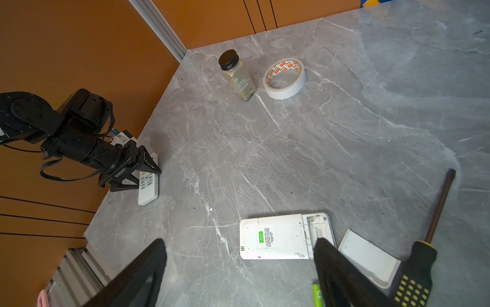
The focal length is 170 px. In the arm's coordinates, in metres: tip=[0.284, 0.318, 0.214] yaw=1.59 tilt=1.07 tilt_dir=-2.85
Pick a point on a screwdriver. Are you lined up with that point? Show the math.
Screwdriver: at (412, 284)
Going straight down, the gripper lands at: (298, 253)
Gap right in the image ≈ 0.111 m
Gap up in the image ≈ -0.028 m
Image right, in the arm's axes = (cos(yaw), sin(yaw)) = (cos(1.59), sin(1.59)) = (-0.019, 1.000)
Image up, in the arm's axes = (-sin(yaw), cos(yaw)) = (-1.000, -0.019)
Move = gap right × image right + gap up × image up = 0.111 × (-0.019, 1.000) + (-0.028) × (-1.000, -0.019) = (0.026, 0.112) m
Goal = tip + move = (0.284, 0.318) + (0.026, 0.112) = (0.310, 0.430) m
Length of the move = √(0.026² + 0.112²) = 0.115 m
Lined up (within 0.02 m)? 0.115 ≥ 0.02, so no
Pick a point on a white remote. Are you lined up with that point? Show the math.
White remote: at (148, 178)
Going straight down, the gripper lands at: (298, 253)
Gap right in the image ≈ -0.350 m
Gap up in the image ≈ 0.167 m
Image right, in the arm's axes = (cos(yaw), sin(yaw)) = (cos(1.59), sin(1.59)) = (-0.019, 1.000)
Image up, in the arm's axes = (-sin(yaw), cos(yaw)) = (-1.000, -0.019)
Move = gap right × image right + gap up × image up = -0.350 × (-0.019, 1.000) + 0.167 × (-1.000, -0.019) = (-0.160, -0.353) m
Goal = tip + move = (0.284, 0.318) + (-0.160, -0.353) = (0.124, -0.035) m
Length of the move = √((-0.160)² + (-0.353)²) = 0.388 m
Lined up (within 0.02 m)? 0.388 ≥ 0.02, so no
